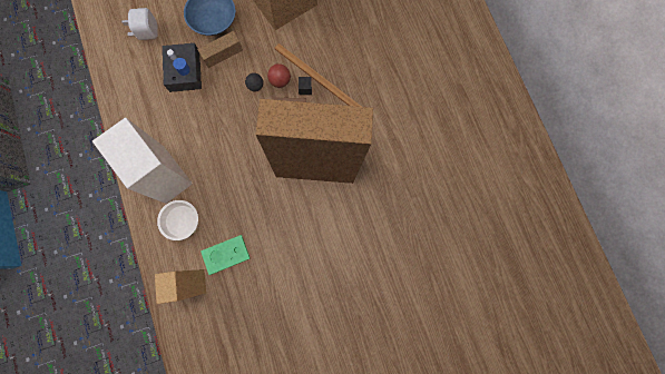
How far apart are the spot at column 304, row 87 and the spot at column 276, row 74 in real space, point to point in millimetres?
52
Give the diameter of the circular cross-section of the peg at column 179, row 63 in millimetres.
21
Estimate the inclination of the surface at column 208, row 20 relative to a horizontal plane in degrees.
0
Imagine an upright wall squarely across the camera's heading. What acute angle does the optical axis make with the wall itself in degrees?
12
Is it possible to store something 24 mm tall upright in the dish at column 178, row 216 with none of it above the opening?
no
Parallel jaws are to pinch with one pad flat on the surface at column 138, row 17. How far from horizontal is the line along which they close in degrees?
88
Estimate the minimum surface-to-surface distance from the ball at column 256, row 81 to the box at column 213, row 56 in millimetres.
58
